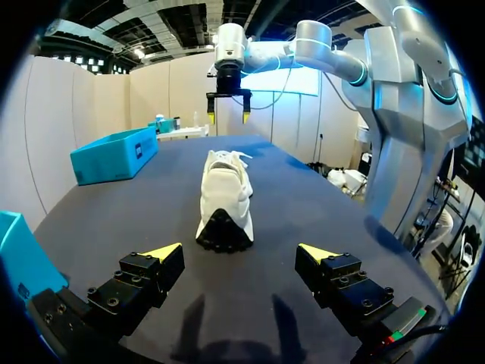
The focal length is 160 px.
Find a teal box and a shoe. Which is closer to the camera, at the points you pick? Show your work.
Teal box: pixel (115, 157), depth ≈ 40.5 cm
Shoe: pixel (224, 230), depth ≈ 20.9 cm
Depths: 20.9 < 40.5
Closer to the camera: shoe
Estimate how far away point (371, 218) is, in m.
0.285
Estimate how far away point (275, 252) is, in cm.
23.1
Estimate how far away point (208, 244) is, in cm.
22.9
